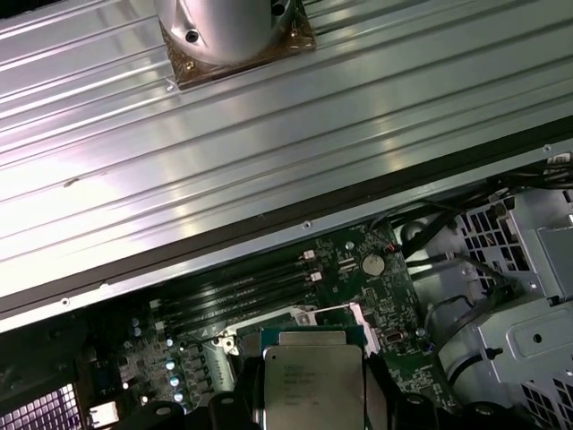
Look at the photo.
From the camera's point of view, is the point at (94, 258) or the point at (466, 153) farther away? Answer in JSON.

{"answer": "point at (94, 258)"}

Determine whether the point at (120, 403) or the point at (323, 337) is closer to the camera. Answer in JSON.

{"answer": "point at (323, 337)"}

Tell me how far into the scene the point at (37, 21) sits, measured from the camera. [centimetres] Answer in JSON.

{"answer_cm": 41.3}

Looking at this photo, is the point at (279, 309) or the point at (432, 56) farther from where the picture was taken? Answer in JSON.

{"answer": "point at (432, 56)"}

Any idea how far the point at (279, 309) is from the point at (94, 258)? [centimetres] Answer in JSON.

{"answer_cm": 20.8}

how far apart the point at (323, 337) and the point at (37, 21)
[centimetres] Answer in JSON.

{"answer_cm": 49.4}

